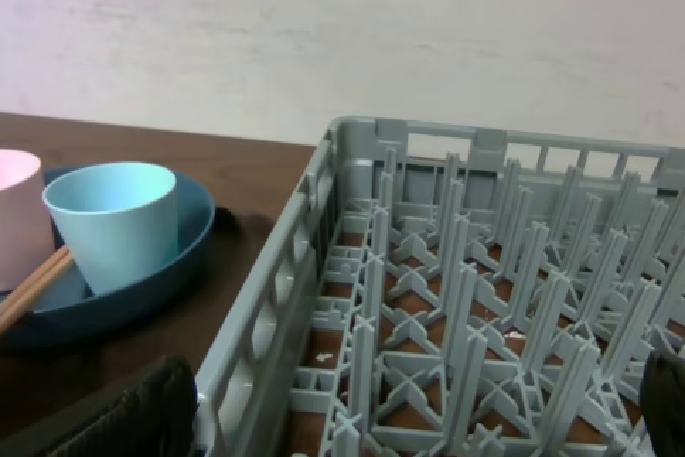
Q: Would pulling the pink cup at pixel <4, 217> toward the blue cup at pixel <126, 252> mean dragging it to the right in the image?
A: Yes
Q: To separate the blue cup at pixel <126, 252> from the gripper, is it good advice to move the blue cup at pixel <126, 252> toward the camera image's right?
A: No
